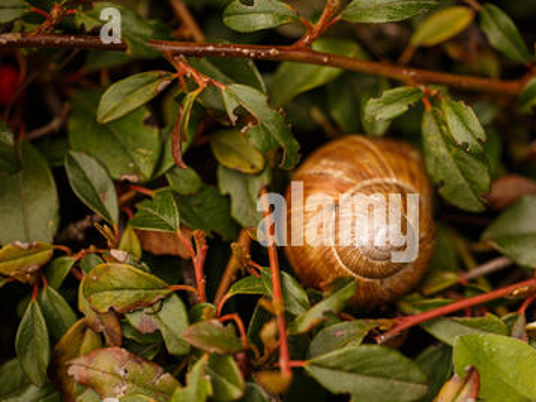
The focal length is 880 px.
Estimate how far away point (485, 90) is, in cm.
21.7
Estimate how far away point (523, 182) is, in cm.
22.3
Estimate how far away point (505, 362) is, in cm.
17.9
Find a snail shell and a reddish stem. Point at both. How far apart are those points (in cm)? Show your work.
Snail shell: pixel (359, 212), depth ~ 19.2 cm
Reddish stem: pixel (277, 287), depth ~ 17.7 cm
Gap in the image plane ~ 2.3 cm
Depth gap = 19.2 - 17.7 = 1.5 cm
Distance = sqrt(gap in the image plane**2 + depth gap**2) = sqrt(2.3**2 + 1.5**2) = 2.7 cm
